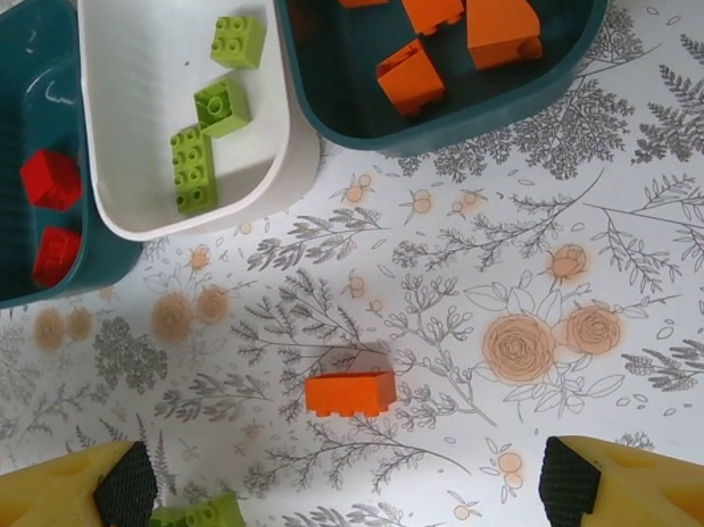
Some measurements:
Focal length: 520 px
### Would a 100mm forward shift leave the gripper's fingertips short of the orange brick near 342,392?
Yes.

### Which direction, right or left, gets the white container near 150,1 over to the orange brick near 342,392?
Right.

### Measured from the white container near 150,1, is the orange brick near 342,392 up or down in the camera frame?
Down.

